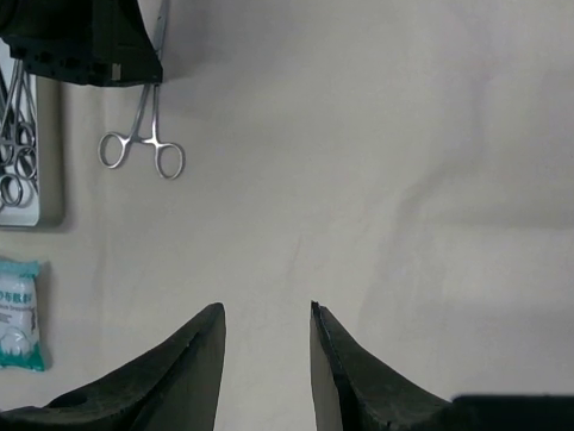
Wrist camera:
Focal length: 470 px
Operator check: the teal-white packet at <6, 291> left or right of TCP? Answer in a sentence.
Relative to my fingers, the teal-white packet at <6, 291> is on my left.
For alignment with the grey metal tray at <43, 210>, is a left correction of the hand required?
yes
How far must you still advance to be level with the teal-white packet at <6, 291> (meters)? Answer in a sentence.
Only counting the approach direction, the teal-white packet at <6, 291> is forward of the fingertip plane by 0.145 meters.
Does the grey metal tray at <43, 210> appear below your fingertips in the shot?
No.
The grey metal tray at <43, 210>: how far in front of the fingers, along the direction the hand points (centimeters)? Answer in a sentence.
The along-axis distance from the fingertips to the grey metal tray at <43, 210> works out to 19.0 centimeters.
